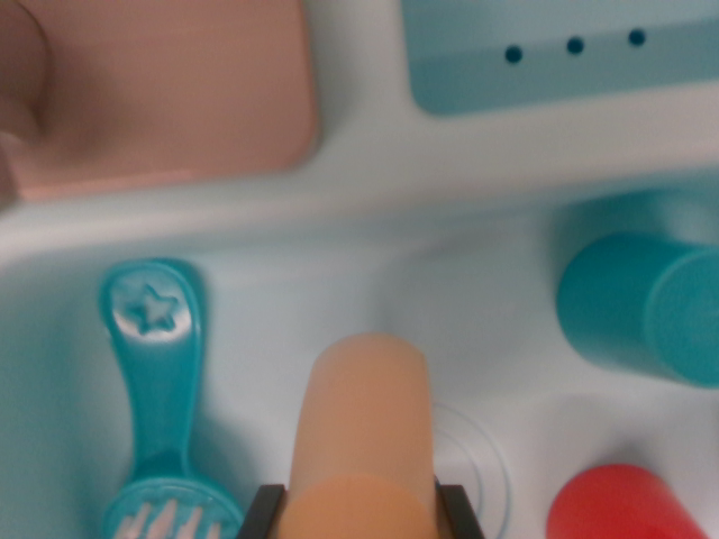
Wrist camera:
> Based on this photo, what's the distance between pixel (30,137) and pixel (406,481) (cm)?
9.0
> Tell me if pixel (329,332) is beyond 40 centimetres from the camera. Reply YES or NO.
NO
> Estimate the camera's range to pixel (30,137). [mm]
121
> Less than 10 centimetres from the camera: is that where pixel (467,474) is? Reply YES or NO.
NO
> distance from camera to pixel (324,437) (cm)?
13.8
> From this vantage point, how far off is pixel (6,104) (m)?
0.111
